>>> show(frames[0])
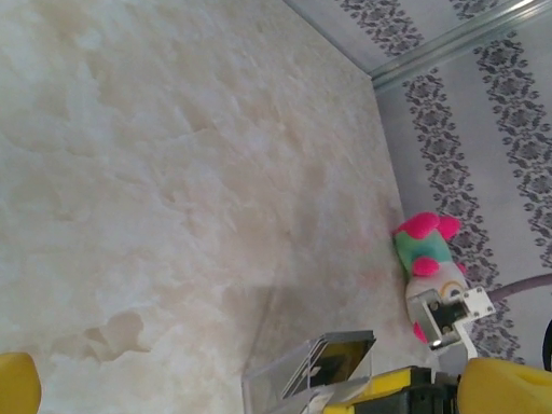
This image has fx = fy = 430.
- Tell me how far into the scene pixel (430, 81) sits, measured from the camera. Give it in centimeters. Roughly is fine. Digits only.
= 84
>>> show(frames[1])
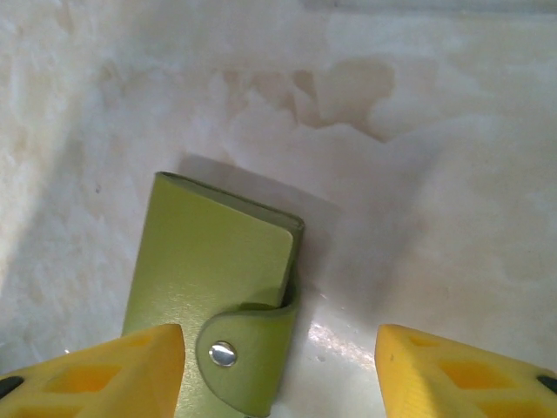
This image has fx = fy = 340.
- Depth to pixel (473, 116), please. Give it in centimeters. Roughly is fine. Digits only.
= 10
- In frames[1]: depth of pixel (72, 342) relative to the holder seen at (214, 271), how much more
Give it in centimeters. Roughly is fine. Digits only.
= 9
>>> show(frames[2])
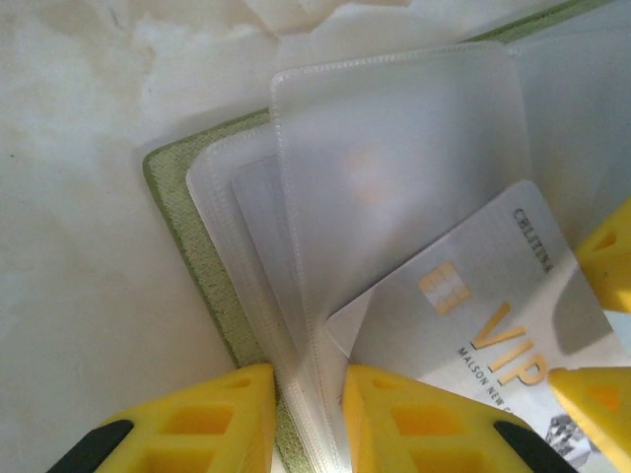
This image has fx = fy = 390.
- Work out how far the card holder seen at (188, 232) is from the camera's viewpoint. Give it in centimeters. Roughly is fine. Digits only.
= 9
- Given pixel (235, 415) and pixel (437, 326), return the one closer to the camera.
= pixel (235, 415)
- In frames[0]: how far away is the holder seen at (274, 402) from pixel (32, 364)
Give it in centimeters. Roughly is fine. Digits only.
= 26
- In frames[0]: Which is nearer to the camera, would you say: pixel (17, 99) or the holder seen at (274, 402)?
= pixel (17, 99)
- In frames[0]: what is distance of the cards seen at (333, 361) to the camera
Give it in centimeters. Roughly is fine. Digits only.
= 33
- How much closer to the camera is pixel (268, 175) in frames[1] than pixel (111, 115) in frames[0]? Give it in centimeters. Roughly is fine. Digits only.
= 15
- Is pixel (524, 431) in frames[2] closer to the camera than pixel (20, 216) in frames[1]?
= yes
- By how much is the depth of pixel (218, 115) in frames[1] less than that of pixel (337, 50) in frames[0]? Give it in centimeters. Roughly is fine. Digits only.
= 64
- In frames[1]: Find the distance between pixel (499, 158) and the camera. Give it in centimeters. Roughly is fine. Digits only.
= 10
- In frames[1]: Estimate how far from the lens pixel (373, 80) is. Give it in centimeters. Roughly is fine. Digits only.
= 12
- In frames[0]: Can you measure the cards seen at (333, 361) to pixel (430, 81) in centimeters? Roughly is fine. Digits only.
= 68
